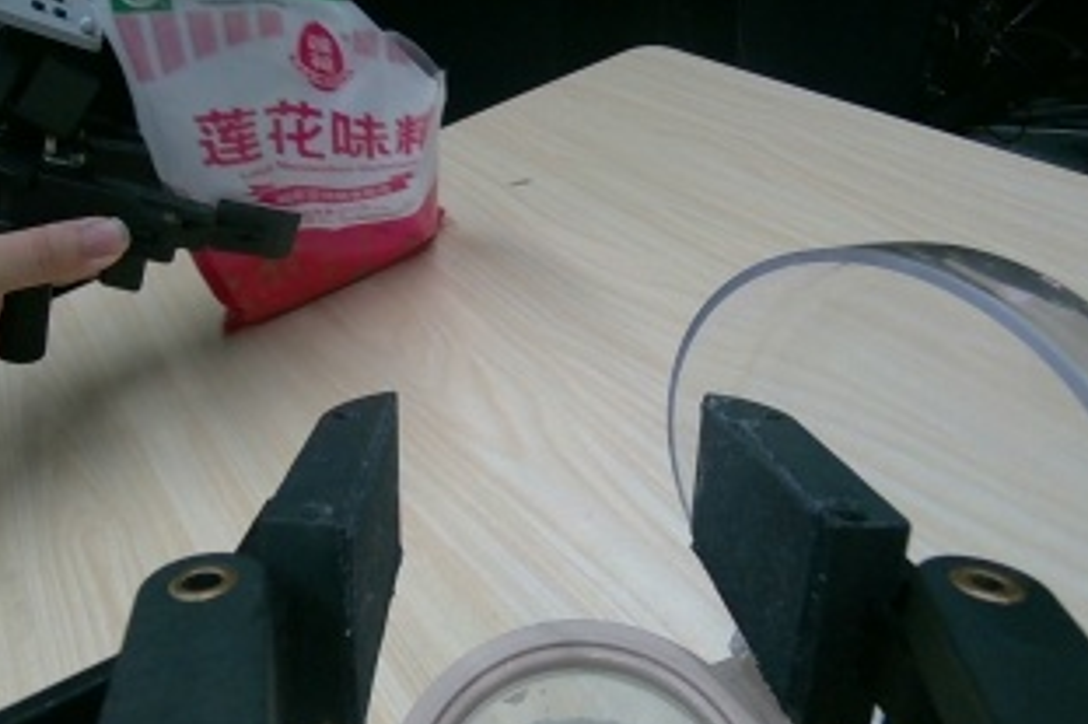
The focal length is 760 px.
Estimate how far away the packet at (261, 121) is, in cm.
34.5
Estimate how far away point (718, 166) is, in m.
0.474
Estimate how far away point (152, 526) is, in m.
0.326
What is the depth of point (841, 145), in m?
0.476
